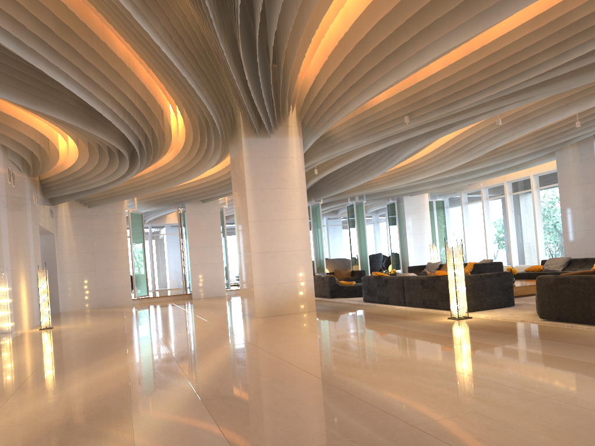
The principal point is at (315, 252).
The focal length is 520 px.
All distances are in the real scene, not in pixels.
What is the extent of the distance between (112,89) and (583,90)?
827 centimetres

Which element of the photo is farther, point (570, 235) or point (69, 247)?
point (69, 247)

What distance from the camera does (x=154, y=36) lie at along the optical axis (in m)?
5.57

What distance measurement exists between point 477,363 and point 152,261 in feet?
76.1

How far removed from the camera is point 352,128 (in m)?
11.1

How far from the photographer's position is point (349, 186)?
60.4ft

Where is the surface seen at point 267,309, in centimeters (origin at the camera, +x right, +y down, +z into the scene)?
(-93, 111, 1004)

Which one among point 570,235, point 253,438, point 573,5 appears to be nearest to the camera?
point 253,438

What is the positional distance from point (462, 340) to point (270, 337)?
8.67 ft

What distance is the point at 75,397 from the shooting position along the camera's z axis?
437 centimetres

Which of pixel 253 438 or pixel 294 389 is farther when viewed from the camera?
pixel 294 389

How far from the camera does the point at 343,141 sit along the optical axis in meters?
11.7

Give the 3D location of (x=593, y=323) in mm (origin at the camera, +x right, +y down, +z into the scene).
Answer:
(3145, 803, 5825)

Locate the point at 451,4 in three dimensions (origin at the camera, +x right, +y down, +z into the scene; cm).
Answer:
(151, -275, 572)

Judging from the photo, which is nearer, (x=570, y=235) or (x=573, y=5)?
(x=573, y=5)

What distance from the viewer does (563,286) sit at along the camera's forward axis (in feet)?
20.2

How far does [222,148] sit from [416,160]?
23.6 ft

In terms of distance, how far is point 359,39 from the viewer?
6752 millimetres

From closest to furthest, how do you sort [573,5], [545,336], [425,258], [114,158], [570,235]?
[545,336]
[573,5]
[114,158]
[570,235]
[425,258]

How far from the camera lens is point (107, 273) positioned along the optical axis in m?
18.2

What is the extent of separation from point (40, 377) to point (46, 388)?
0.71m

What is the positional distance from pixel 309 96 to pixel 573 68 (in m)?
4.25

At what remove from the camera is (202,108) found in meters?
8.32
